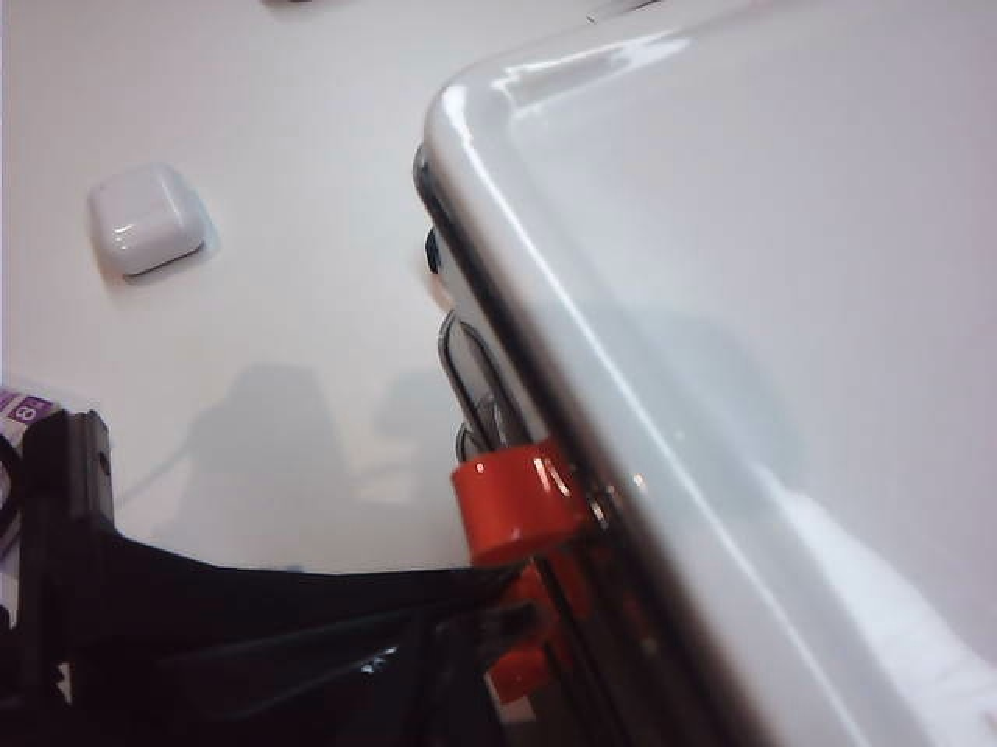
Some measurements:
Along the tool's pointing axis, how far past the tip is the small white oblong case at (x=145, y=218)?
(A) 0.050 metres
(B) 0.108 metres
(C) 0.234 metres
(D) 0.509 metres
C

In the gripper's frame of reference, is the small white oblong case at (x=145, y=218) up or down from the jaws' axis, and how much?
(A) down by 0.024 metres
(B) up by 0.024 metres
A

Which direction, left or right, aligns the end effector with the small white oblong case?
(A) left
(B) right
A

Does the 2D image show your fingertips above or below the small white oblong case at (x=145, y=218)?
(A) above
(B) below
B

